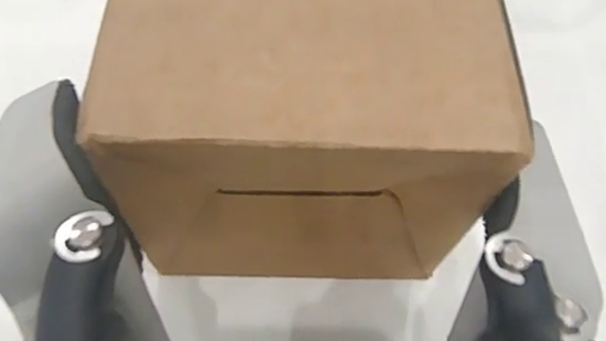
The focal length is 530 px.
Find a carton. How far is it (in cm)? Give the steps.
Location: (307, 50)
Endpoints: (89, 67), (521, 73)
Span in pixels = sqrt((521 - 89)^2 + (73 - 67)^2) = 432 px
Physical span ≈ 8.0 cm
Distance = focal length * physical span / span in pixels = 530 * 8.0 / 432 = 9.8 cm
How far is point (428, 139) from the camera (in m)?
0.09
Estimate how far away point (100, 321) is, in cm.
7.3
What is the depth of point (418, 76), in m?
0.10
